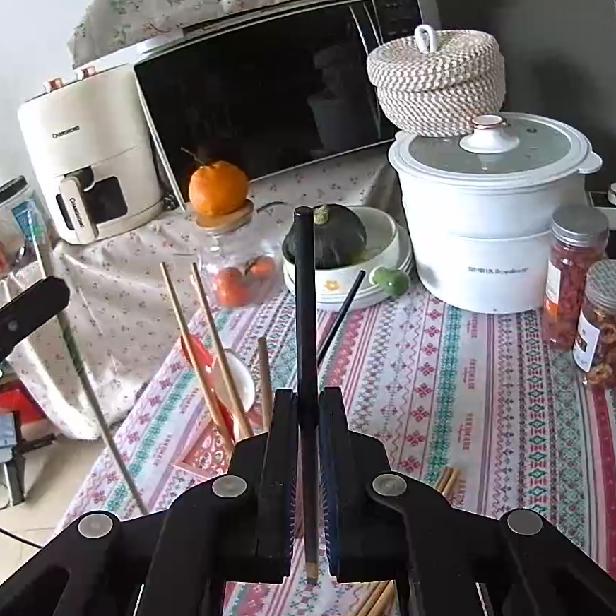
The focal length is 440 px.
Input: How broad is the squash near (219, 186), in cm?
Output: approximately 7.8 cm
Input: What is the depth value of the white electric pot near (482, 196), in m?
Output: approximately 0.377 m
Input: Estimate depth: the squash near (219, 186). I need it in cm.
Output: approximately 54.2 cm
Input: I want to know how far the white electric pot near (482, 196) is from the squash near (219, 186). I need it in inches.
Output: approximately 12.8 in
